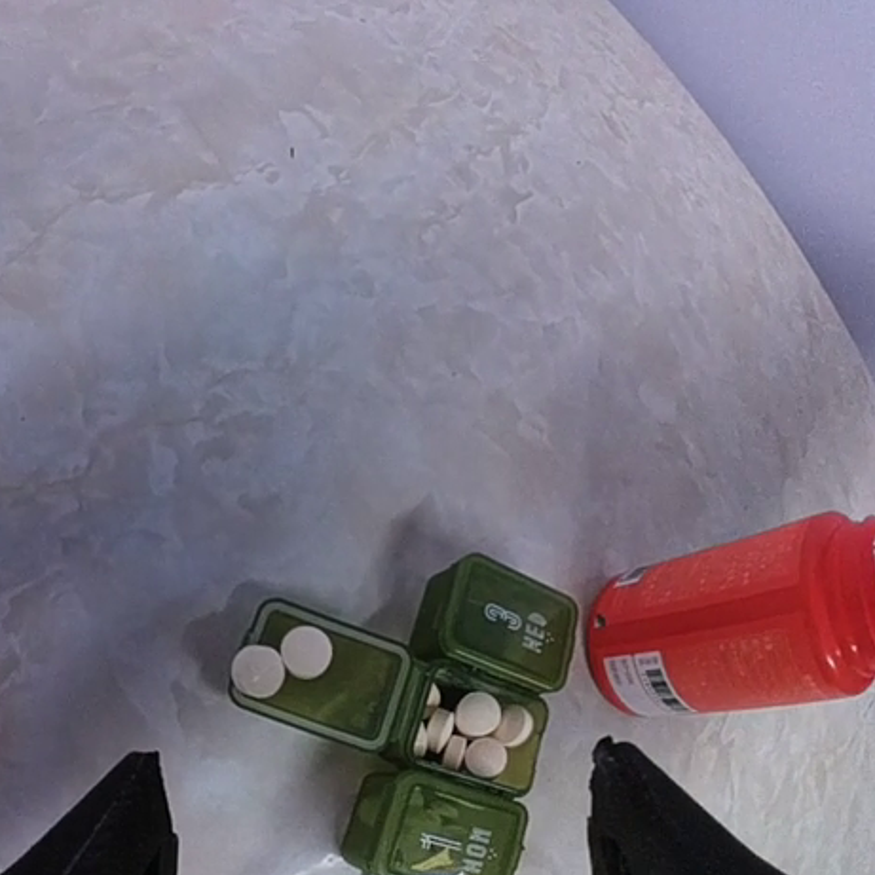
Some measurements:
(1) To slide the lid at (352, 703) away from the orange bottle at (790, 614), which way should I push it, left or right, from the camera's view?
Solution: Left.
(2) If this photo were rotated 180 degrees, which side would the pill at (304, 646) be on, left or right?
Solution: Right.
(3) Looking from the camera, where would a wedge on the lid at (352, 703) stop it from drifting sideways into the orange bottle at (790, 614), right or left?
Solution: Right.
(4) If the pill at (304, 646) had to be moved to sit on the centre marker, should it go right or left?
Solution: Right.
